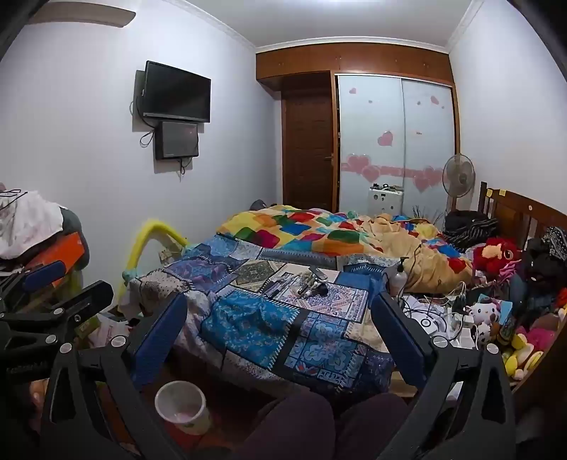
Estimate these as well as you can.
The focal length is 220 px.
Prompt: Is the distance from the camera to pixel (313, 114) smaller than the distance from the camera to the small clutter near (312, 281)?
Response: No.

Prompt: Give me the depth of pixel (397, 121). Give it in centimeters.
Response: 196.8

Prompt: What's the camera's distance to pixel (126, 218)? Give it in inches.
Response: 46.7

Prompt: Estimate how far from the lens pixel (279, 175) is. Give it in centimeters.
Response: 336.6

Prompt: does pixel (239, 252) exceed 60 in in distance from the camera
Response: No.

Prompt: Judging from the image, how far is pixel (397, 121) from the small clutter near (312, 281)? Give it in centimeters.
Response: 228.8

